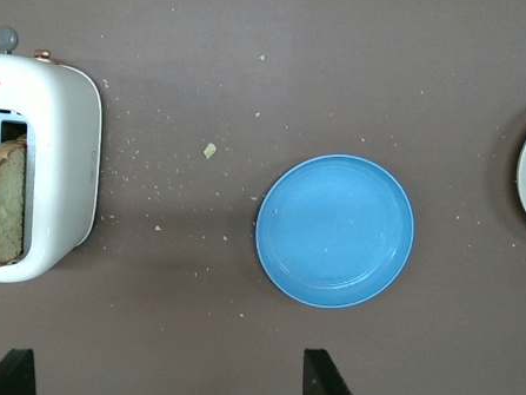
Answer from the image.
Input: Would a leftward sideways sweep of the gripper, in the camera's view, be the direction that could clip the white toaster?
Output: Yes
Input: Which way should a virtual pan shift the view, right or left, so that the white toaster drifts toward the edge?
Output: Right
